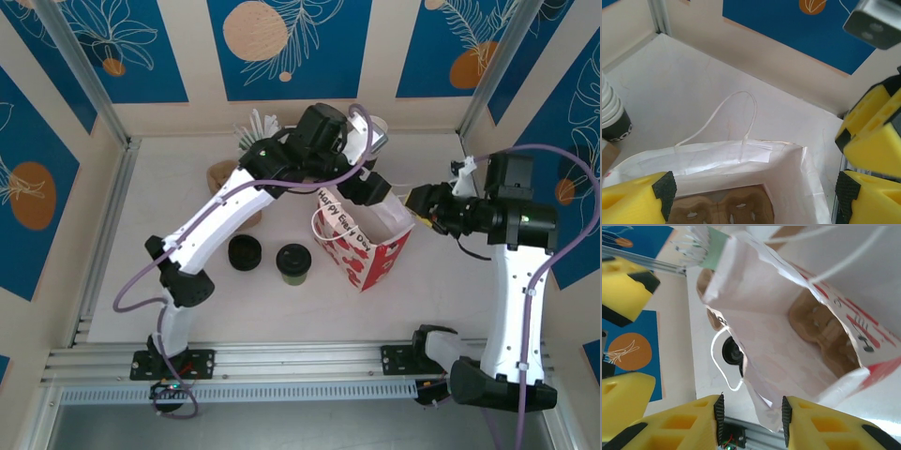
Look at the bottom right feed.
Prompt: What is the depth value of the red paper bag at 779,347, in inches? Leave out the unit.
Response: 13.1

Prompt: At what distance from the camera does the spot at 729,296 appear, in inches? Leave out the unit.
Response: 11.2

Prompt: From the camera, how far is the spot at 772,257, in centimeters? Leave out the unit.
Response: 19.0

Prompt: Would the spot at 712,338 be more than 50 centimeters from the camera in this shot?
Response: yes

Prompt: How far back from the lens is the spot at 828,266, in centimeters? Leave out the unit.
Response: 39.4

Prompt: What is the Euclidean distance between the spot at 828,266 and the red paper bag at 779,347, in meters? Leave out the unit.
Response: 0.216

